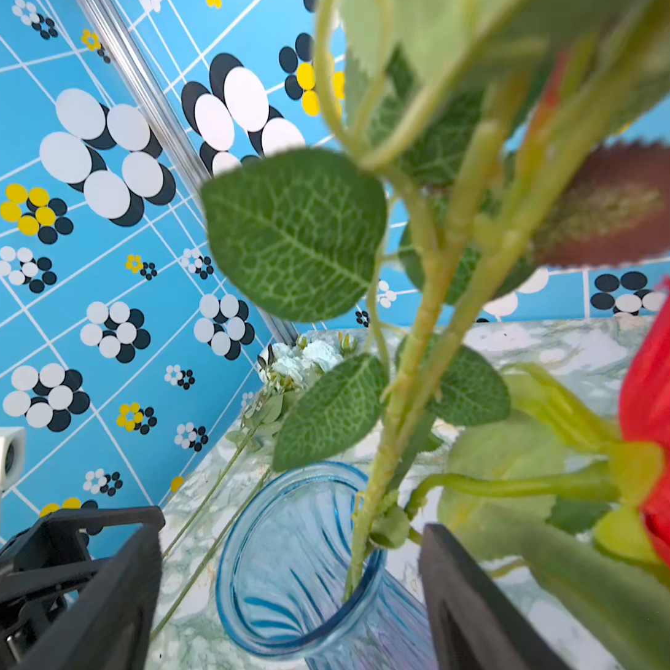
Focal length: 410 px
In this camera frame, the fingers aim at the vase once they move down.
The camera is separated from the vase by 23.7 cm.
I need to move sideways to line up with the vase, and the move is 0.3 cm right.
